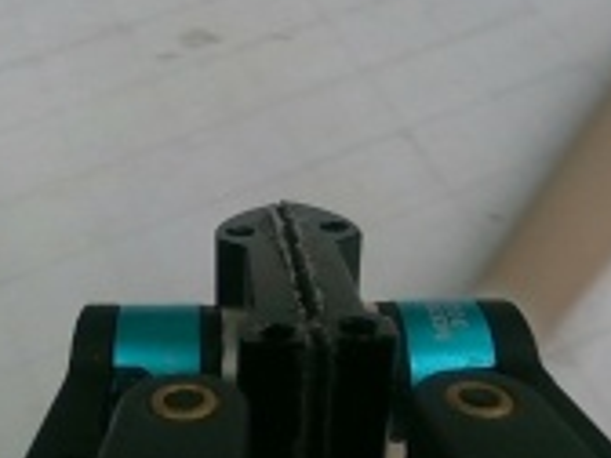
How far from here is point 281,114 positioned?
0.601ft

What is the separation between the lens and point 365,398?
72 millimetres

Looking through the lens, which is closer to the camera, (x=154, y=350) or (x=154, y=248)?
(x=154, y=350)

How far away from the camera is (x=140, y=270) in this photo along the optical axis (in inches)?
6.26

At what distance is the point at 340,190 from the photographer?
0.172 m

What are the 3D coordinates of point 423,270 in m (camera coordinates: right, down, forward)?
(0.023, 0.008, 0.162)

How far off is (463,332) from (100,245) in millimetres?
104

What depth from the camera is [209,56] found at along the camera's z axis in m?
0.192

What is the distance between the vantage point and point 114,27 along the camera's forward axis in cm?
19.6

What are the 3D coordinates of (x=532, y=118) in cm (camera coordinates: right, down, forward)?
(5.0, -2.5, 18.6)

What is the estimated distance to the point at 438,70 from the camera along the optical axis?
0.631 feet

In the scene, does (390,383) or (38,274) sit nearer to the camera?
(390,383)

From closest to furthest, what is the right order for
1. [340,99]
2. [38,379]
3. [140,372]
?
1. [140,372]
2. [38,379]
3. [340,99]

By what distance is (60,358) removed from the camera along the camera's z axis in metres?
0.148

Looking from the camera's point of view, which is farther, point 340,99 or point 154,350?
point 340,99

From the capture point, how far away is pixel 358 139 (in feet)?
0.591

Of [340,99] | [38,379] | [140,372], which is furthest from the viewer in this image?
[340,99]

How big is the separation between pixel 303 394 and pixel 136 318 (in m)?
0.018

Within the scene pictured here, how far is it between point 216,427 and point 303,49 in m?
0.146

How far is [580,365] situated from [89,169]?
0.107 metres

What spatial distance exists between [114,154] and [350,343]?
0.118 metres

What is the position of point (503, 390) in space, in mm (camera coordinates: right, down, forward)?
(16, 13, 68)
